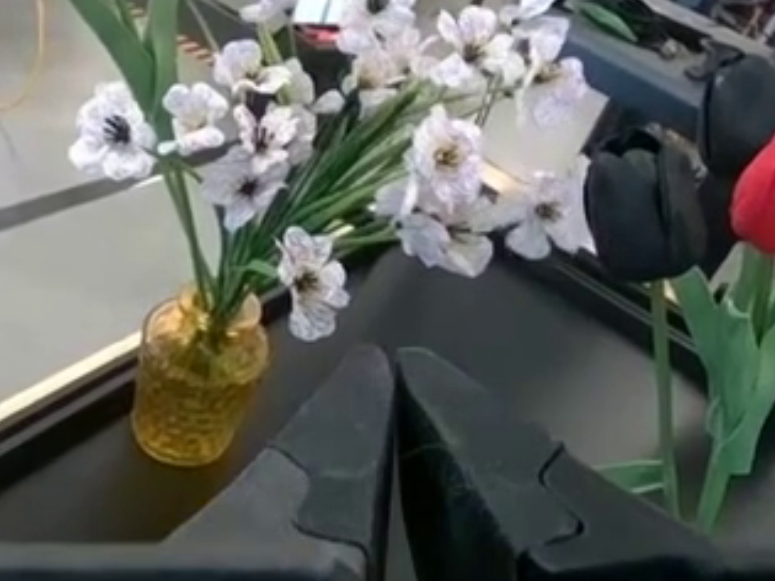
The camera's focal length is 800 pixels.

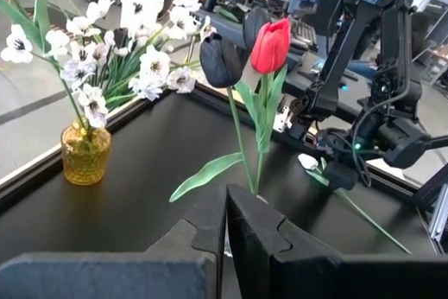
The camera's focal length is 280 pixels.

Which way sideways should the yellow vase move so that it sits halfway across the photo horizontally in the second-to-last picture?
right
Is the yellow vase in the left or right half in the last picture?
left
